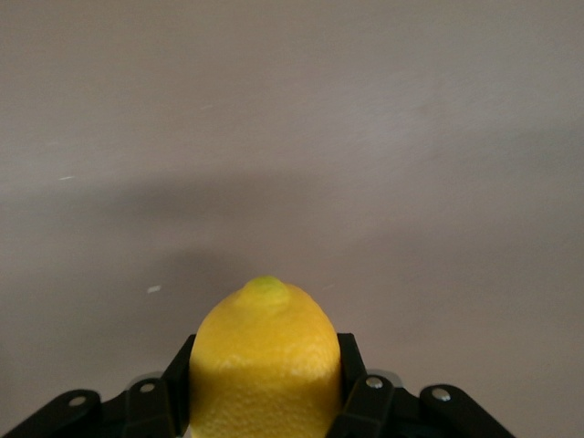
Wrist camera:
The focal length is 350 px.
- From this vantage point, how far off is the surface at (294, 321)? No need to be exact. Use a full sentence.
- From the lens, the surface at (294, 321) is about 5 inches away.
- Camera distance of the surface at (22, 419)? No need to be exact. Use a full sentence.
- The camera's distance to the surface at (22, 419) comes out to 11 inches.
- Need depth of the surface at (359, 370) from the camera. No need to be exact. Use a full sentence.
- The surface at (359, 370) sits 5 inches from the camera.
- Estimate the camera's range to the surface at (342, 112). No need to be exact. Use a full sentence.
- The surface at (342, 112) appears at a camera distance of 10 inches.
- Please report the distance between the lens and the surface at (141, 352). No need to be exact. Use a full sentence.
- Along the camera's viewing axis, the surface at (141, 352) is 11 inches out.
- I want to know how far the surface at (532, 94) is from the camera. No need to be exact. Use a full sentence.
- The camera sees the surface at (532, 94) at a depth of 10 inches.
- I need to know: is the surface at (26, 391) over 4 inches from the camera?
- Yes
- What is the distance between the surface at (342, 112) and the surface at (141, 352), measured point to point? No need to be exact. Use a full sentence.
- A straight line from the surface at (342, 112) to the surface at (141, 352) would be 9 inches long.
